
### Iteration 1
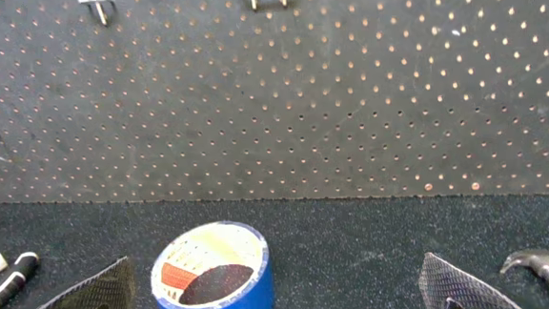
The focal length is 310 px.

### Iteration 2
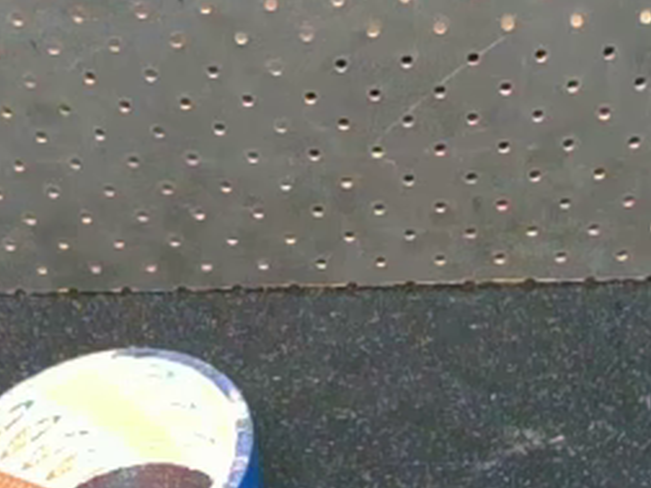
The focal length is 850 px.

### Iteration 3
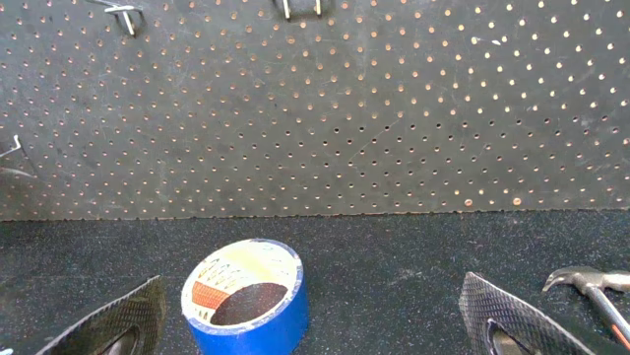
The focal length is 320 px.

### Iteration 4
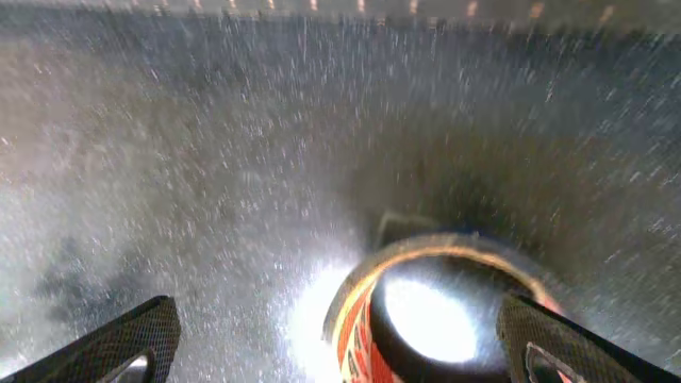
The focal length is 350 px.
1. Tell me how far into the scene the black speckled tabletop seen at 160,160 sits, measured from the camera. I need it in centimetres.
23.3 cm.
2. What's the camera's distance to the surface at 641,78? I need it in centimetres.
14.2 cm.
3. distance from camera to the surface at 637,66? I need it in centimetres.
14.2 cm.
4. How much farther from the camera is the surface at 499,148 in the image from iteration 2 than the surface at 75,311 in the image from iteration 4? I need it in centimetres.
8.6 cm.
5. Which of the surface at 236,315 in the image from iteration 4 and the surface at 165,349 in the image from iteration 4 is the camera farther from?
The surface at 236,315 in the image from iteration 4.
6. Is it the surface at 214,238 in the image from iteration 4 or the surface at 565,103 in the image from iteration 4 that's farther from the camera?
The surface at 214,238 in the image from iteration 4.
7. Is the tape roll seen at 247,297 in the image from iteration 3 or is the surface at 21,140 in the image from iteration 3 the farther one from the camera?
The surface at 21,140 in the image from iteration 3.
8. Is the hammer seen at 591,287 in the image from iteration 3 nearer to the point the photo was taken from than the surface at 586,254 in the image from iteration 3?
Yep.
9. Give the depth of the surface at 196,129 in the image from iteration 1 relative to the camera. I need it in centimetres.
35.3 cm.
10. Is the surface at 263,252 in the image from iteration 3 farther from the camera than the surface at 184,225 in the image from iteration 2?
Nope.
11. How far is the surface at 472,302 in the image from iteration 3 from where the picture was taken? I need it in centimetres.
9.3 cm.
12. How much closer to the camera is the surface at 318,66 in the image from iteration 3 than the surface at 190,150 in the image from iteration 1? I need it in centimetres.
6.3 cm.
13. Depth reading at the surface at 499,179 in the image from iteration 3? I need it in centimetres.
33.7 cm.
